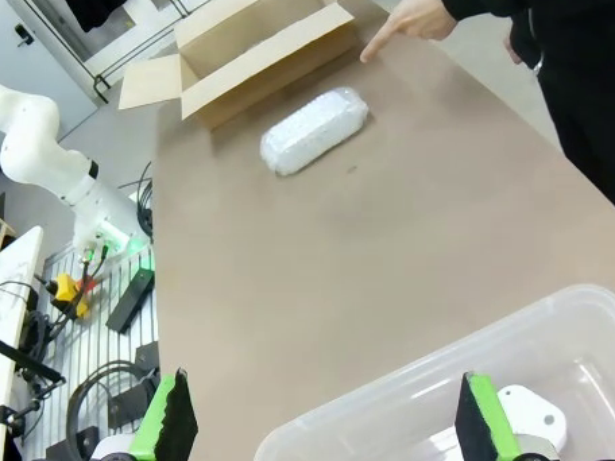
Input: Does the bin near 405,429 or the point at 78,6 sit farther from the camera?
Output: The point at 78,6
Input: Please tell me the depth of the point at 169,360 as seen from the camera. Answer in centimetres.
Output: 63.5 cm
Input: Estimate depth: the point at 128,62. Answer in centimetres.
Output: 375.0 cm
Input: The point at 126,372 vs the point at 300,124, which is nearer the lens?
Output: The point at 300,124
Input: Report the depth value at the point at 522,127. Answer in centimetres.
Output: 60.4 cm
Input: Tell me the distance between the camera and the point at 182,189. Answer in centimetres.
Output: 88.2 cm
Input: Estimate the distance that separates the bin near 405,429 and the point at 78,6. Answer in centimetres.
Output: 379.9 cm
